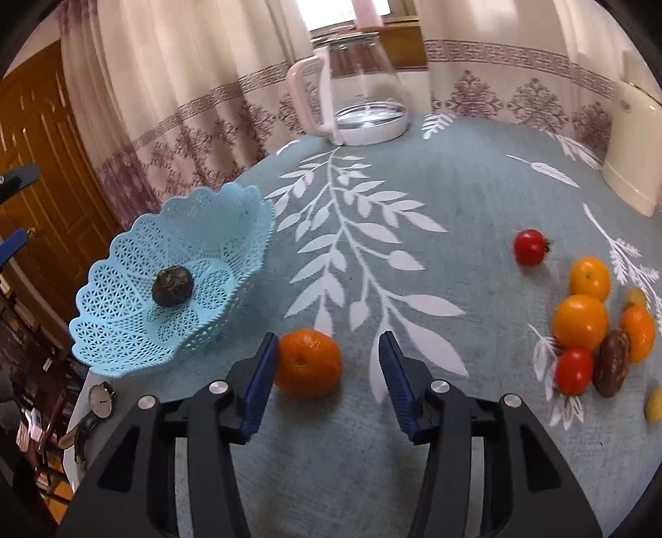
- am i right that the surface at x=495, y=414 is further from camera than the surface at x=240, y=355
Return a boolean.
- False
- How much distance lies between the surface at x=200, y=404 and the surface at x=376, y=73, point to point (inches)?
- Around 18 inches, point to point.
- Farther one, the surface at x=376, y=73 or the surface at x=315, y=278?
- The surface at x=376, y=73 lies farther out.
